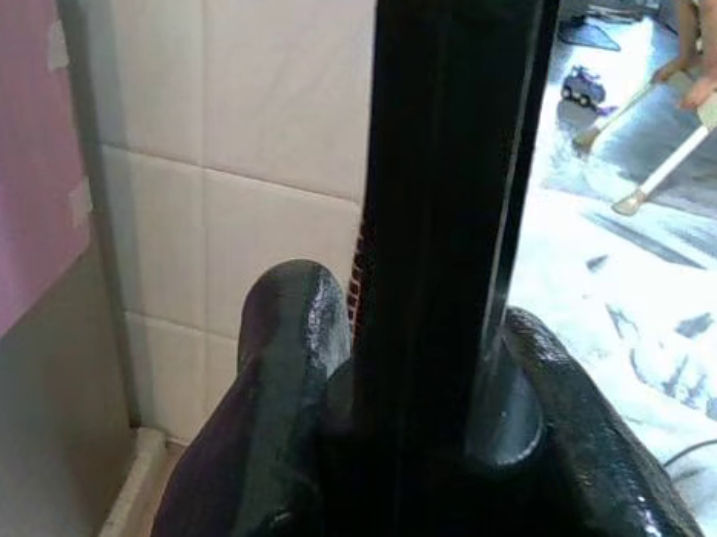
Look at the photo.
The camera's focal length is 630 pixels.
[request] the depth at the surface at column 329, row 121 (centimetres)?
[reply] roughly 60.8 centimetres
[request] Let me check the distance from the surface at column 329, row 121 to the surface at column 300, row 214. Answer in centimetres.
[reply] roughly 11.2 centimetres
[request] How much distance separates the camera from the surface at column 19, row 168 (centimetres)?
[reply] roughly 47.7 centimetres
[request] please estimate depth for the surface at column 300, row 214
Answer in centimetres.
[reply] roughly 67.5 centimetres
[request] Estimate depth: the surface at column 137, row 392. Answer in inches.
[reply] roughly 35.5 inches
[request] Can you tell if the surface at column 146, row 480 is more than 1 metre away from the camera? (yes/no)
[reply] no
